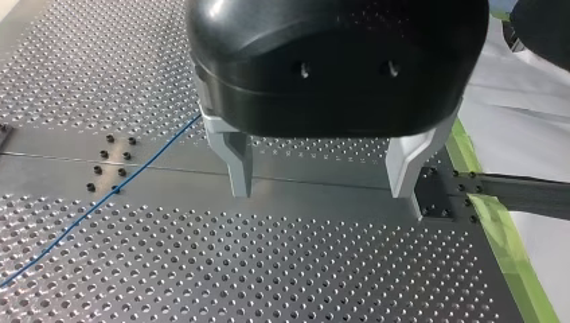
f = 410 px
Checking: how far is pixel [27, 187] from pixel [46, 242], in centimeters? Leave out the unit.
Answer: 9.0
Quick one: depth of pixel [89, 264], in centimeters? Leave out the unit.
Answer: 46.0
Which is closer: pixel [523, 117], pixel [46, 242]?
Answer: pixel [46, 242]
Using depth, how far is pixel [506, 277] from pixel [89, 264], in centimeters? Leave out the unit.
Answer: 51.6
How far into the scene is pixel [319, 172], counting from the camera, in centimeters? Leave out the unit.
Answer: 61.0
How far away from the viewer does pixel [506, 277] sit, in centimeters? Leave out the unit.
Answer: 53.9
Give me the range from the camera to pixel [375, 272]. In centimeters, please. Leave out the unit.
Answer: 51.1
